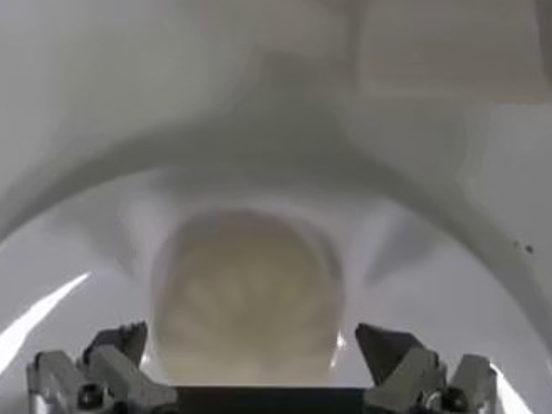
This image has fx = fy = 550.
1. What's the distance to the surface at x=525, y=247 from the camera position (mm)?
276 millimeters
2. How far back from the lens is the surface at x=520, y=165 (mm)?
276 millimeters
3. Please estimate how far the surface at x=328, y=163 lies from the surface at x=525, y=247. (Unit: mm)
104 millimeters
